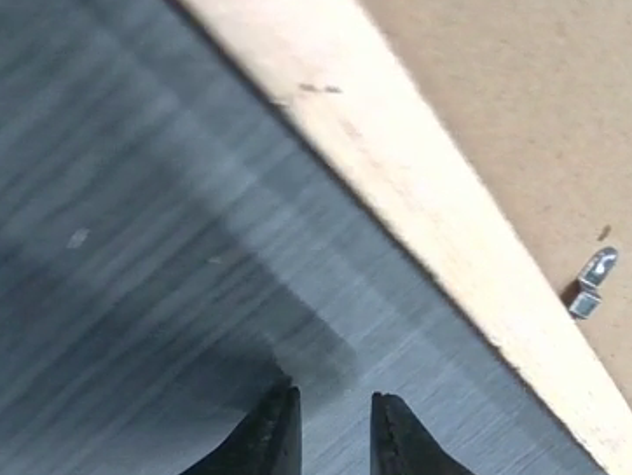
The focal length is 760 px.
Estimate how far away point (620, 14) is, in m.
0.122
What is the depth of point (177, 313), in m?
0.124
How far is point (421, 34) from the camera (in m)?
0.106
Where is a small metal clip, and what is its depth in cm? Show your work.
Location: (592, 275)
Edge pixels: (577, 319), (606, 248)
Size in the image = sqrt((606 - 577)**2 + (319 - 248)**2) = 77 px
Real size ~ 1.7 cm
Depth = focal length * real size / size in the image = 760 * 1.7 / 77 = 16.8 cm
